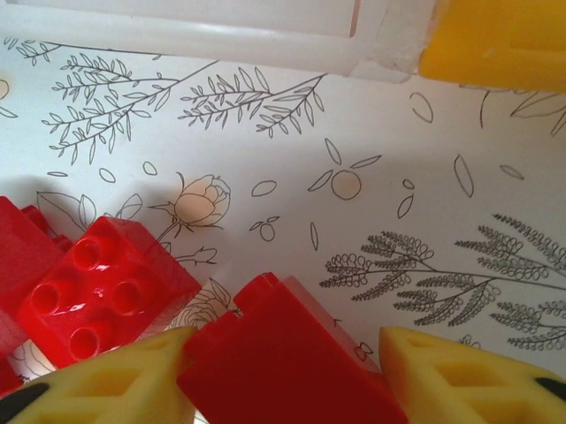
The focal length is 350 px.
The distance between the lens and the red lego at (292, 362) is 74 millimeters.
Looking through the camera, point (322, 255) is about 105 millimeters away.
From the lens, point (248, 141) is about 113 millimeters away.
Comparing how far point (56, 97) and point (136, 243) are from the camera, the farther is point (56, 97).
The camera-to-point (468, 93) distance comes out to 106 millimeters.
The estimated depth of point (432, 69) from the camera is 78 millimeters.
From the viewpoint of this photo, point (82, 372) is 68 millimeters away.
